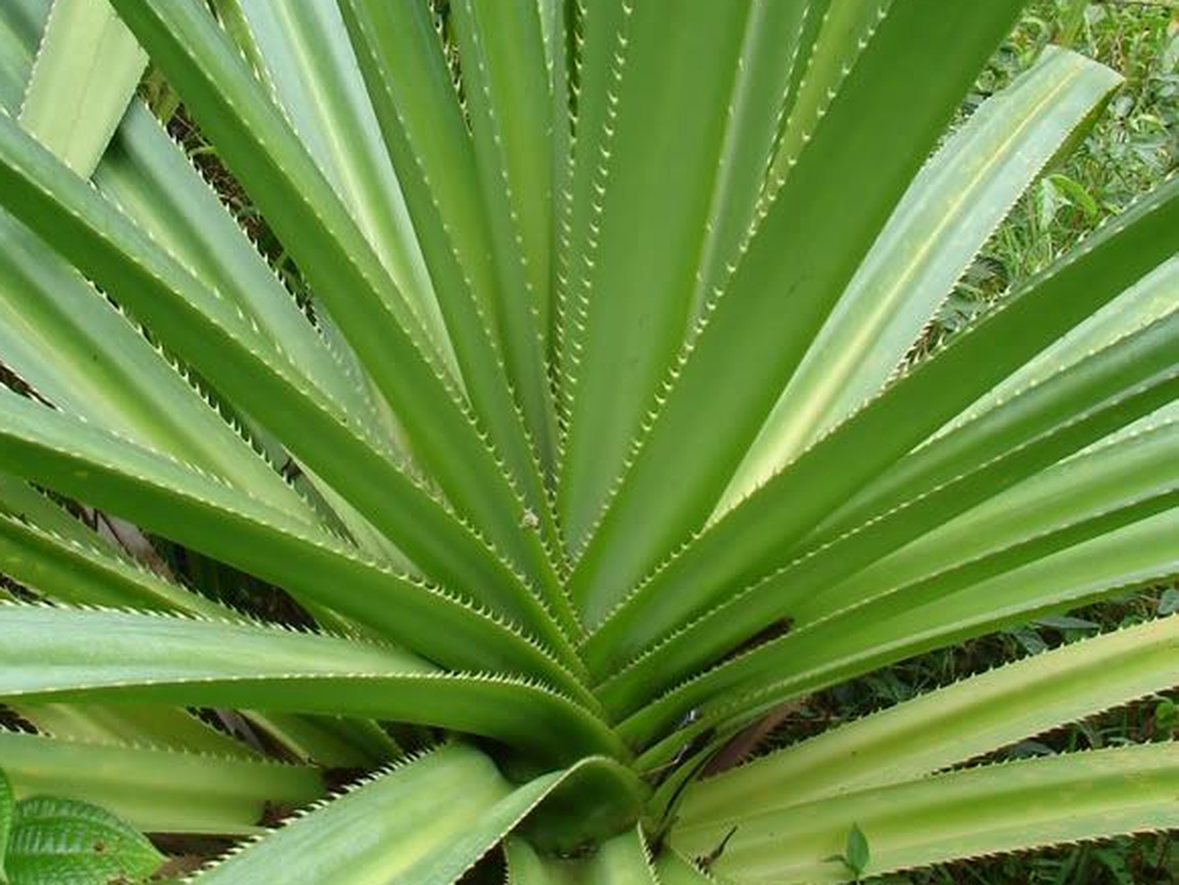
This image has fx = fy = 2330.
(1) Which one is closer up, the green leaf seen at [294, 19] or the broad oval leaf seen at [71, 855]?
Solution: The broad oval leaf sits closer.
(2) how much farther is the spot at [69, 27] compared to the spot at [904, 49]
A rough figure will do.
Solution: 19 inches more distance.
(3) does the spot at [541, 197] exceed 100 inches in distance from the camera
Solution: no
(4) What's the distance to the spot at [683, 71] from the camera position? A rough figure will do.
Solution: It's roughly 40 inches from the lens.
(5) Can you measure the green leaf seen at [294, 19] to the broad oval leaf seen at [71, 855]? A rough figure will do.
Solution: Roughly 29 inches.
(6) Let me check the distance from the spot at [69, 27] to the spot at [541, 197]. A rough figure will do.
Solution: approx 12 inches
